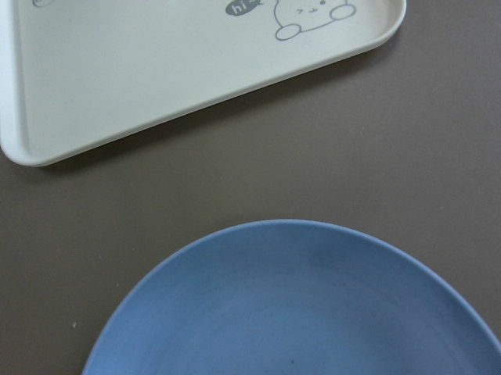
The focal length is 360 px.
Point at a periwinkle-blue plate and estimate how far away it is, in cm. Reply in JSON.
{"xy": [275, 297], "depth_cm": 21.2}
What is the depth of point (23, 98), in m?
0.29
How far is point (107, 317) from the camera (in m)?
0.23
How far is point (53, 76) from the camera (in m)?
0.29
